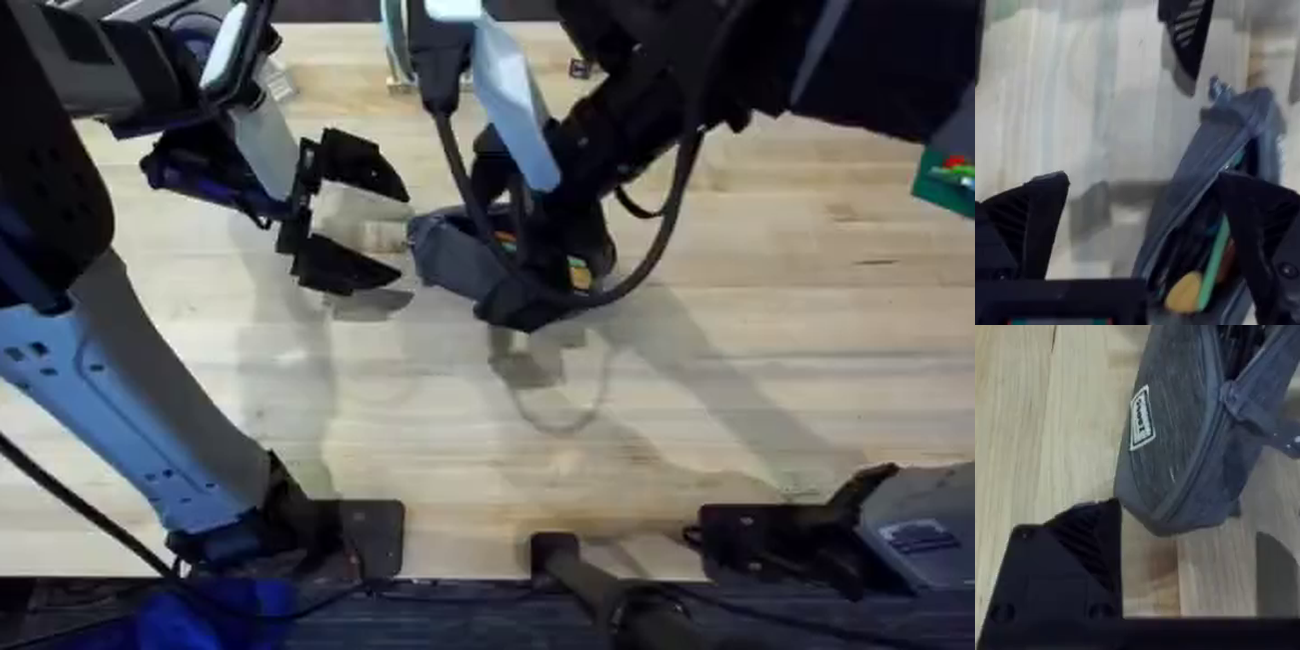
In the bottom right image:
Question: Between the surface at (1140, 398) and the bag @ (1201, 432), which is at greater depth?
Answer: The surface at (1140, 398).

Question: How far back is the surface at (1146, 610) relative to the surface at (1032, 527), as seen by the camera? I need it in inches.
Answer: About 3.0 in.

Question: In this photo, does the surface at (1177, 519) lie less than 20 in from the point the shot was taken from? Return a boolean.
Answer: True

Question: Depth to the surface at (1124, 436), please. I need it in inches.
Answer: About 10.4 in.

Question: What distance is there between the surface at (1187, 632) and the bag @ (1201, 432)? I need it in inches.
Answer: About 4.4 in.

